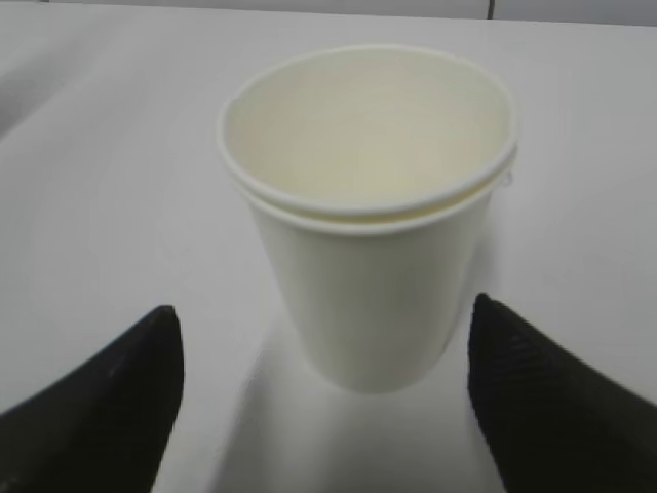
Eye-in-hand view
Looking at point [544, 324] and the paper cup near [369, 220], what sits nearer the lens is the paper cup near [369, 220].
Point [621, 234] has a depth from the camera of 20.6 centimeters.
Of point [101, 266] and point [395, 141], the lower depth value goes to point [395, 141].
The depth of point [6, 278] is 21.7 centimeters.
